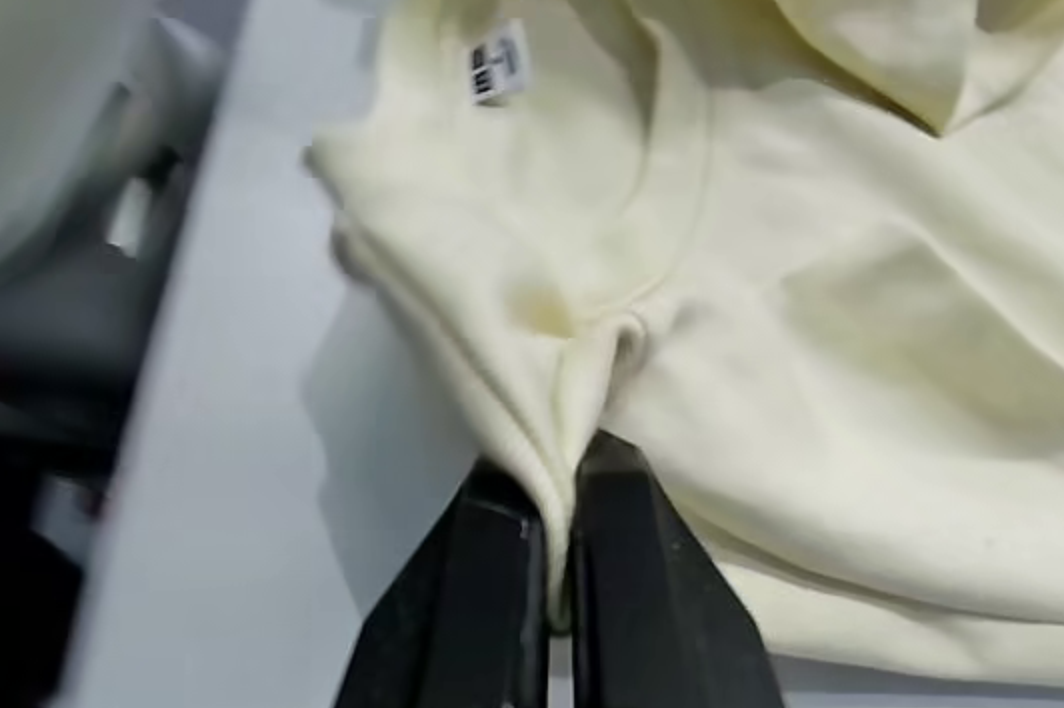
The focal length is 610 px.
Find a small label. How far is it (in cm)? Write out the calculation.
Location: (499, 61)
Edges: (469, 62), (529, 62)
Size in the image = 529 - 469 = 60 px
Actual size ≈ 1.4 cm
Depth = focal length × actual size / size in the image = 610 × 1.4 / 60 = 14.2 cm
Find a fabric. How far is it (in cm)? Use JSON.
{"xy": [833, 219], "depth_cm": 14.2}
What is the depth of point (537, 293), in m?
0.105
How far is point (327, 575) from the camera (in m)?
0.116
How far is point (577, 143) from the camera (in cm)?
14.4
